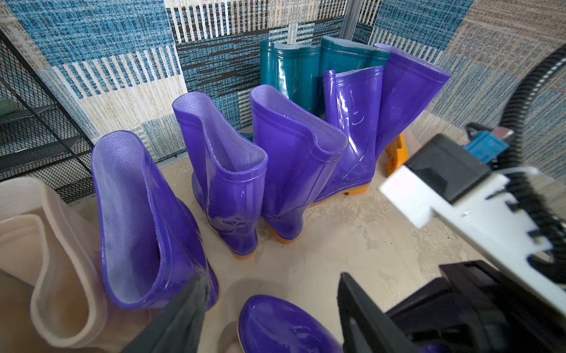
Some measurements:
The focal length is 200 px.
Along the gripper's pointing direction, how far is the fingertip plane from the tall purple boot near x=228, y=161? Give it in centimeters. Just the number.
13.1
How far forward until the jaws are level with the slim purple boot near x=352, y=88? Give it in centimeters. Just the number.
38.2
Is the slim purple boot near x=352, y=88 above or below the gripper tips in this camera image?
Above
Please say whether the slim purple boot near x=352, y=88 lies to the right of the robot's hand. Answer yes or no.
Yes
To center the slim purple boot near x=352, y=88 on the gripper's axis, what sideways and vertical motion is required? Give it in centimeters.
16.6 right and 4.5 up
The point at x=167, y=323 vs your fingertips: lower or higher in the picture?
Lower
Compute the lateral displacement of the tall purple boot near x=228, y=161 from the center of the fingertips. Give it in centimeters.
4.8 left
